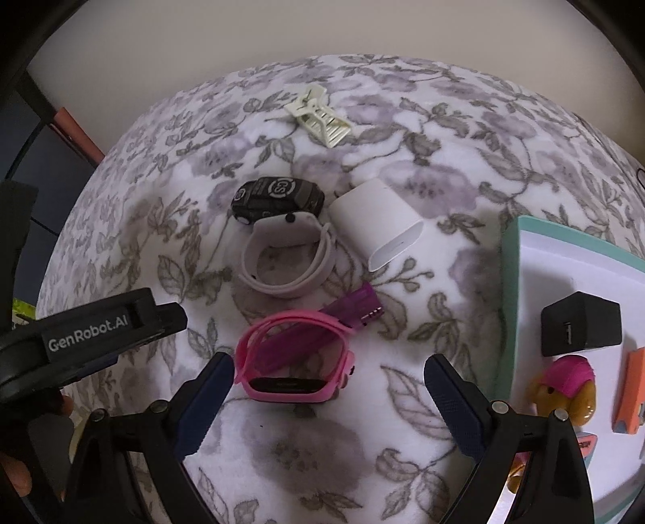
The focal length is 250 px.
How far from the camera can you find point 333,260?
151 millimetres

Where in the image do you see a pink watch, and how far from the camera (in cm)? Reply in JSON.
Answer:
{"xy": [296, 361], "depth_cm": 13.9}

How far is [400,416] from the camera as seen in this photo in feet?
0.391

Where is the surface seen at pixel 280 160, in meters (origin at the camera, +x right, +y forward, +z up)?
(-0.042, 0.202, 0.111)

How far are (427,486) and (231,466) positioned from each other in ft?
0.408

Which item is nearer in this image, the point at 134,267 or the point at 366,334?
the point at 366,334

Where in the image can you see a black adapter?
(581, 329)

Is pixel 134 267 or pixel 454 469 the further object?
pixel 134 267

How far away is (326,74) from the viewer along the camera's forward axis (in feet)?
0.838

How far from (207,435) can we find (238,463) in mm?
29

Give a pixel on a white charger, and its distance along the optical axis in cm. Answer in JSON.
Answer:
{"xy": [379, 226], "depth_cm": 13.0}

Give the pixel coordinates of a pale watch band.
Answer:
(288, 258)

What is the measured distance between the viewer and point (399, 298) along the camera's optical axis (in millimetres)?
141

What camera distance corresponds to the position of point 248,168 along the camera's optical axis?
0.208m

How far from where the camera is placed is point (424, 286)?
14.0cm

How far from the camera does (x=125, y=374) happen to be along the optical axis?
0.535 feet

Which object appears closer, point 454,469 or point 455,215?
point 454,469

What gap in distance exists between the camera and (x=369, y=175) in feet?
0.574

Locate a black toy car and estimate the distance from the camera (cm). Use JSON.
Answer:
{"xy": [278, 198], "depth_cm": 15.1}

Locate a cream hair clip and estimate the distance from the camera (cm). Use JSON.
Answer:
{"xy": [321, 117], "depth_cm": 16.7}

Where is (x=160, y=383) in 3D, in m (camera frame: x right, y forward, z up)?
(-0.133, 0.154, -0.079)

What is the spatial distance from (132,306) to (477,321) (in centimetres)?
17.3

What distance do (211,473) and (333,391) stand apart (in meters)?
0.116
